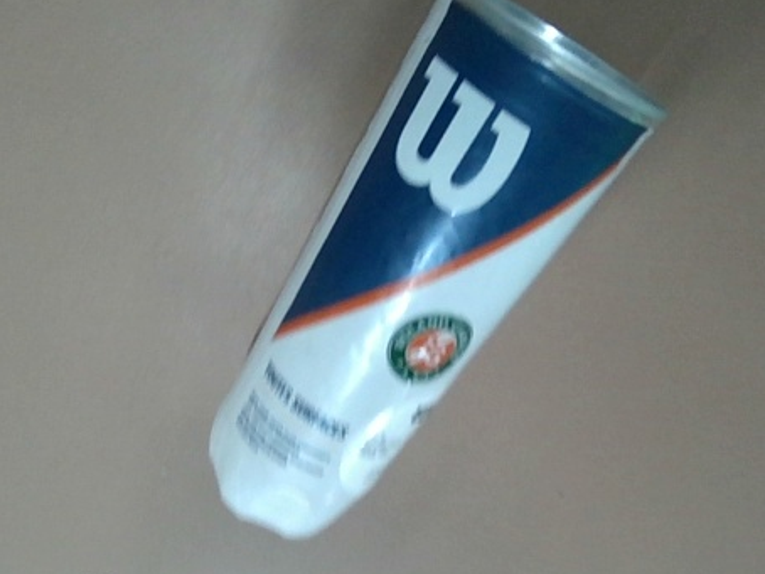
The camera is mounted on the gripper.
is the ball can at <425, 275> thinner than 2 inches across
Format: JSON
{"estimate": false}

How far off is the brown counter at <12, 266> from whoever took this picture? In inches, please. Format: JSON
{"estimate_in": 11.6}

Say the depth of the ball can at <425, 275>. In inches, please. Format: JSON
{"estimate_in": 7.9}

